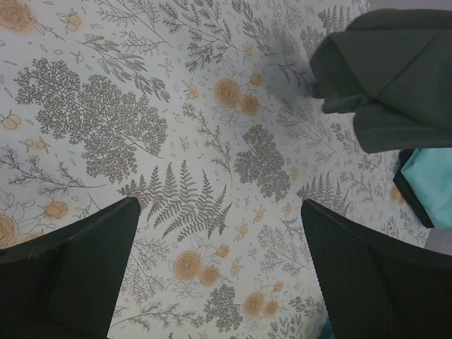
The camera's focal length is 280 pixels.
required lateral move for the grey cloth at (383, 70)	Right.
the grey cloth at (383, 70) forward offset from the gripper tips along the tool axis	15.9 cm.
